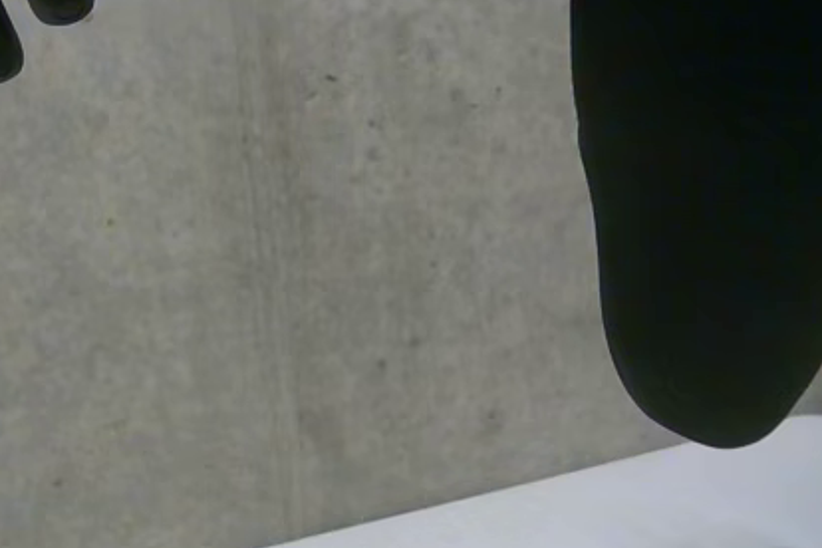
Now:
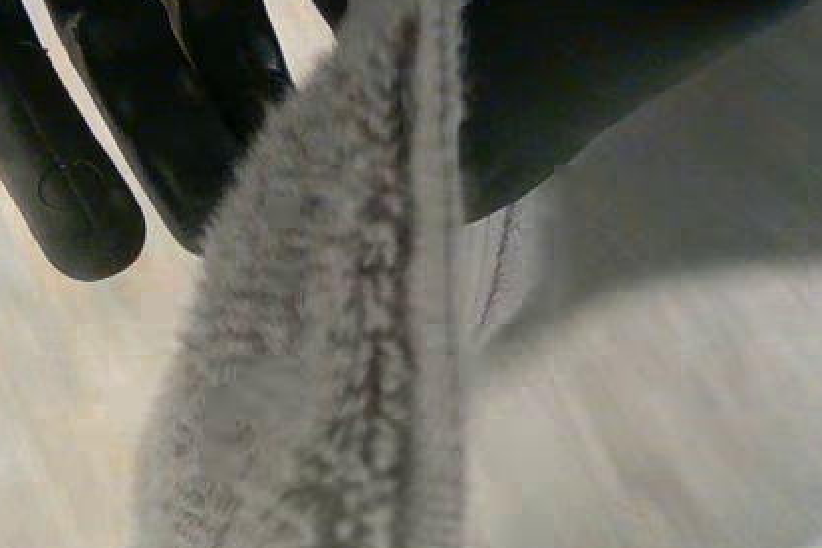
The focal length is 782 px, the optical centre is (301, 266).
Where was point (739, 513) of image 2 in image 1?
[368, 449]
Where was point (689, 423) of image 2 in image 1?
[358, 375]
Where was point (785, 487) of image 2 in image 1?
[408, 441]
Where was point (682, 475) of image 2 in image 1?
[338, 411]
